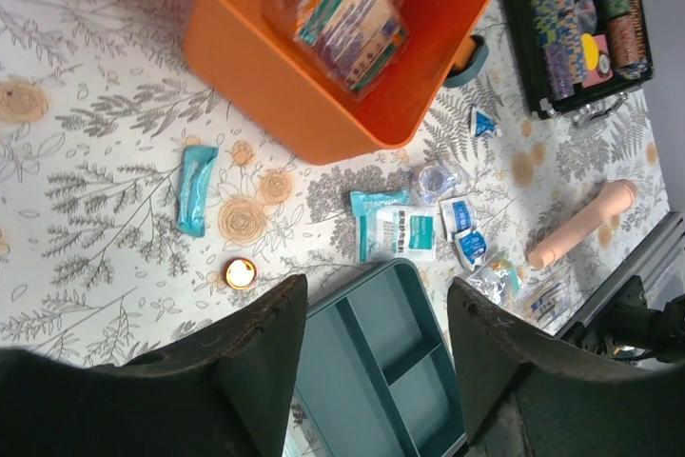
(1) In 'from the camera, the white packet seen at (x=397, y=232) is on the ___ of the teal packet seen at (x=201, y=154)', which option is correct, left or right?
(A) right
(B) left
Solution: (A)
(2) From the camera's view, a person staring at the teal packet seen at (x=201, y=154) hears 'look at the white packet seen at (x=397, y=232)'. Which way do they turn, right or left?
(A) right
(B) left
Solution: (A)
